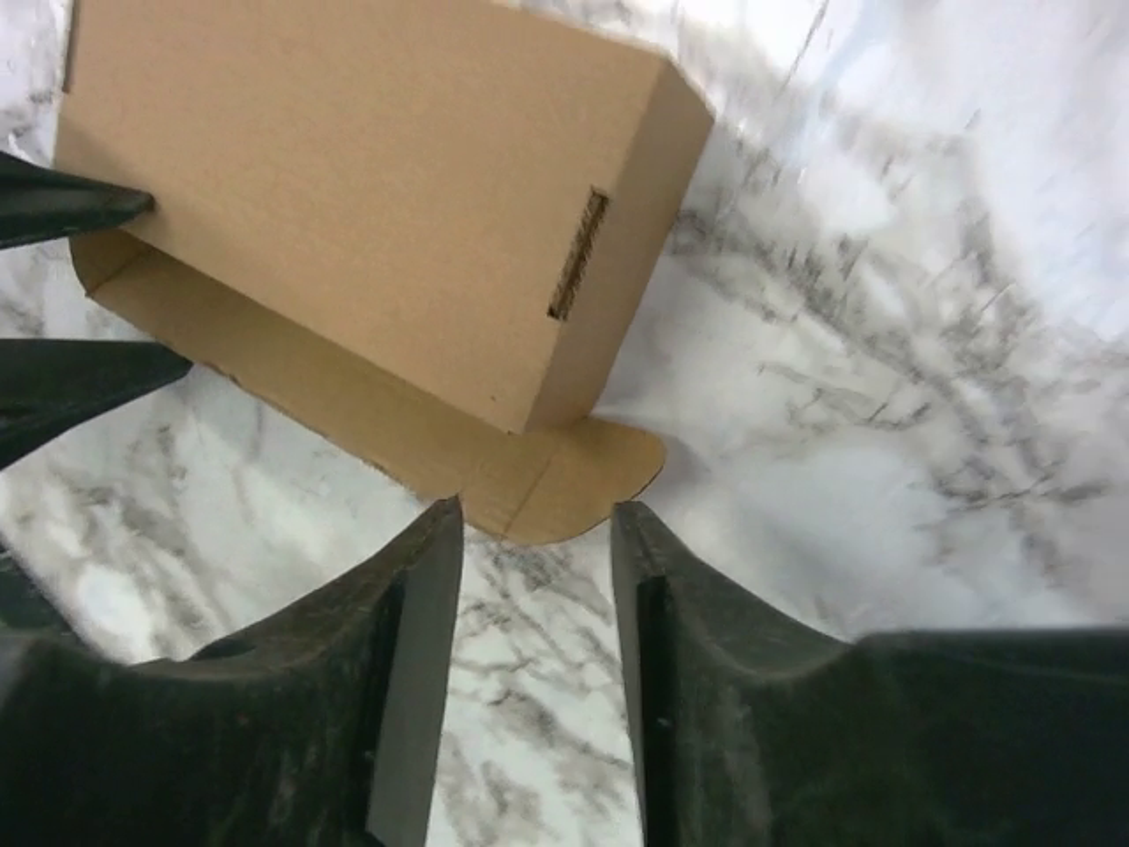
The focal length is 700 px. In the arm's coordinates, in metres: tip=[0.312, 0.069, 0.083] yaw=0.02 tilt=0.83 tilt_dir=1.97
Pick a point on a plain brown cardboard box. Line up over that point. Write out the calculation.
Plain brown cardboard box: at (420, 194)
Where the gripper would land: (616, 466)
Gap right in the picture ≈ -0.038 m
Gap up in the picture ≈ 0.072 m
Picture right, in the arm's axes = (cos(yaw), sin(yaw)) = (cos(0.02), sin(0.02)) = (1.000, 0.020)
Picture up, in the arm's axes = (-sin(yaw), cos(yaw)) = (-0.020, 1.000)
Move = gap right × picture right + gap up × picture up = -0.038 × (1.000, 0.020) + 0.072 × (-0.020, 1.000) = (-0.039, 0.071) m
Goal = tip + move = (0.312, 0.069) + (-0.039, 0.071) = (0.273, 0.140) m
Length of the move = √((-0.039)² + 0.071²) = 0.081 m
Lined up before moving (within 0.02 m)? 0.081 ≥ 0.02, so no
